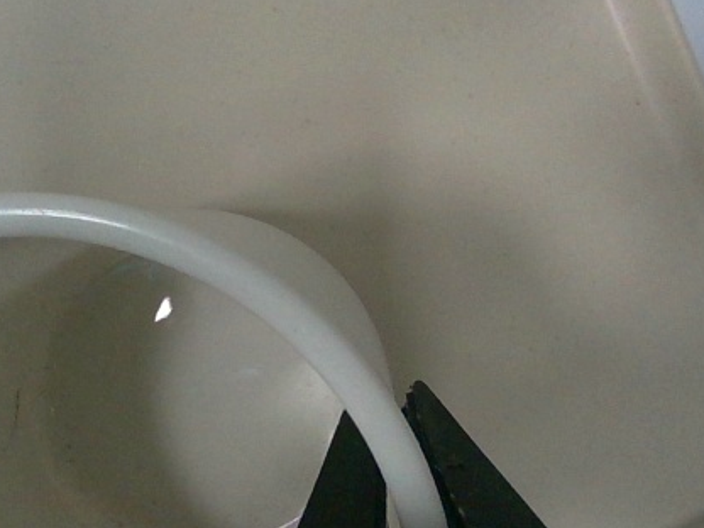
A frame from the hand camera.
- I'd like to know which is nearer the camera: the surface at 533,239 or the surface at 198,349. Format: JSON
- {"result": "surface at 198,349"}
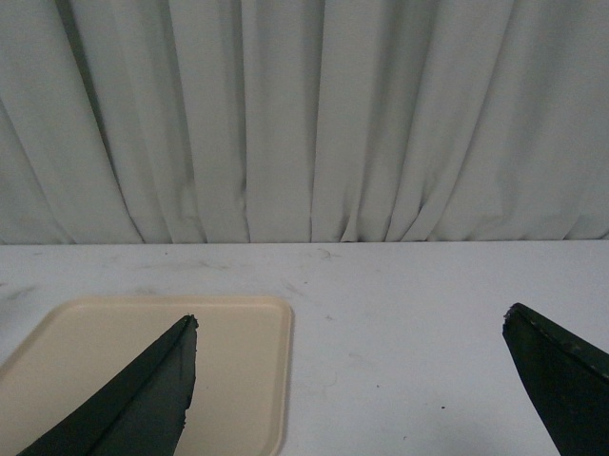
- I'd like to know which is nearer the camera: the surface at 253,428 or the surface at 552,131. Format: JSON
- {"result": "surface at 253,428"}
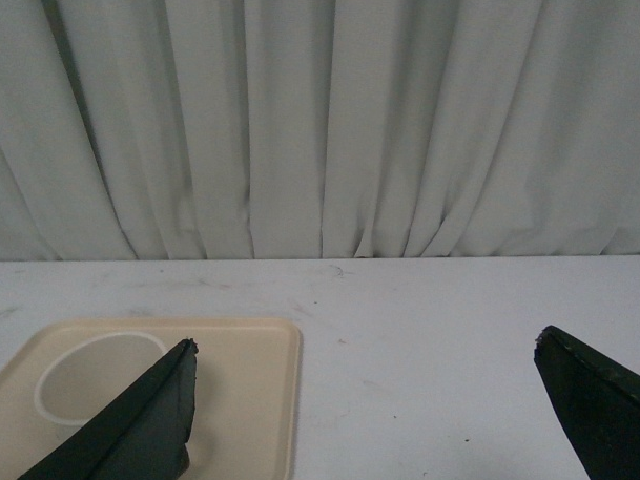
- I'd like to know which is nearer the camera: the surface at 273,441 or the surface at 560,377. Format: JSON
- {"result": "surface at 560,377"}
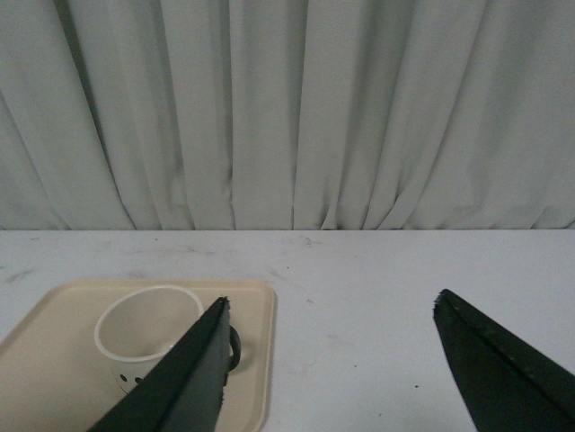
- I'd like to know which is nearer the camera: the surface at 230,406 or the surface at 270,162. Format: JSON
- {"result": "surface at 230,406"}
